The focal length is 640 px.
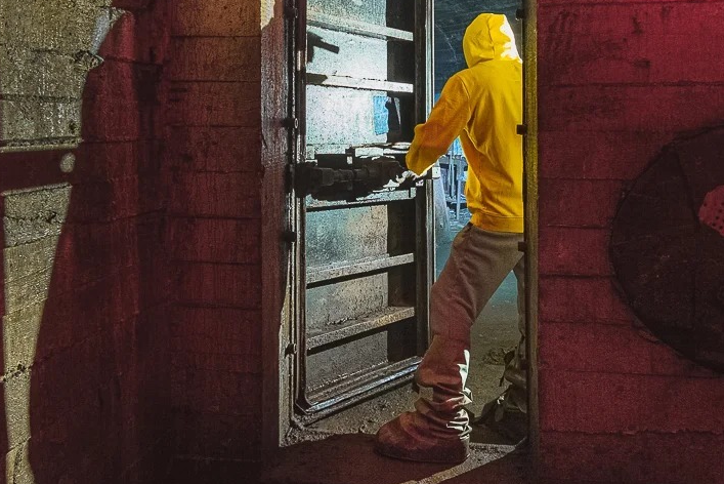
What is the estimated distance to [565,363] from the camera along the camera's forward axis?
107 inches

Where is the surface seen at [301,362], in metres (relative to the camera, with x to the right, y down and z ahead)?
(-0.32, 0.63, 3.47)

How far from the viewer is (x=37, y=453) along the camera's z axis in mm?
2238

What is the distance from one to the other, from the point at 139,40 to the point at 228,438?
184 cm

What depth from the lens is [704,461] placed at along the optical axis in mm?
2657

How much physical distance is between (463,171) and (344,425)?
10.8m

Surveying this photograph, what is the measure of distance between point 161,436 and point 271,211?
3.75ft

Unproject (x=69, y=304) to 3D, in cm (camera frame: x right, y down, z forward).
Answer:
(-106, 22, 237)

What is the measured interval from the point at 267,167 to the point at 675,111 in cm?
175

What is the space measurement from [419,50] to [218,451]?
2.84 meters

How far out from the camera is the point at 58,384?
2.34 meters

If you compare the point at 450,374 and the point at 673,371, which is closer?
the point at 673,371

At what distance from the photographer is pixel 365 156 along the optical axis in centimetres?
383

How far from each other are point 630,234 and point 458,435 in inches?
52.6

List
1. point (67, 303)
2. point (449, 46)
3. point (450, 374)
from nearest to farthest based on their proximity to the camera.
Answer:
point (67, 303), point (450, 374), point (449, 46)

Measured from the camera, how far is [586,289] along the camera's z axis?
266 centimetres

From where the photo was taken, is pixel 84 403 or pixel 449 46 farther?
pixel 449 46

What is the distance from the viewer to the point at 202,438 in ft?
10.1

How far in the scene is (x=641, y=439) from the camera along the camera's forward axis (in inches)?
106

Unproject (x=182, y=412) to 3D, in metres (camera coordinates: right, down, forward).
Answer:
(-0.84, 0.79, 3.09)

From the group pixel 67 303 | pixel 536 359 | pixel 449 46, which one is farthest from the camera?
pixel 449 46

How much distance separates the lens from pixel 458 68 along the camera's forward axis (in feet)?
41.9

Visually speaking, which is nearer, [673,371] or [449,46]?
[673,371]
